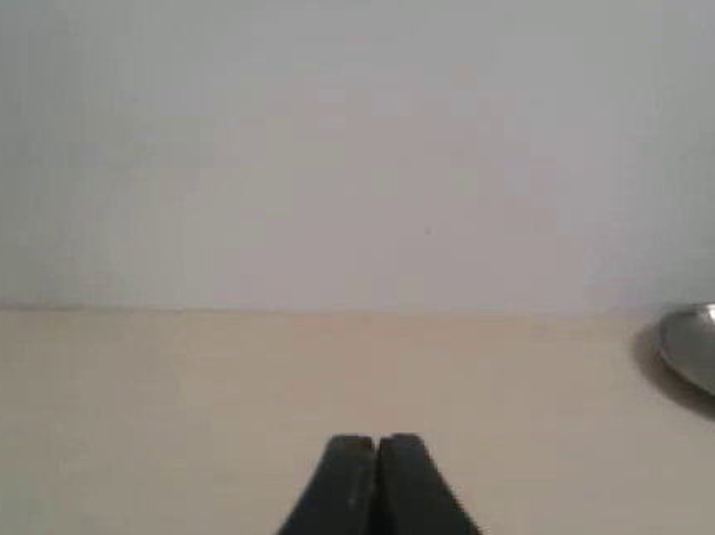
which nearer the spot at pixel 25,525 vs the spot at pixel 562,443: spot at pixel 25,525
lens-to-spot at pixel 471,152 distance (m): 0.65
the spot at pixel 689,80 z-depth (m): 0.63
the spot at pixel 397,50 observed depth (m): 0.61
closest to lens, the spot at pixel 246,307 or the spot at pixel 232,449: spot at pixel 232,449
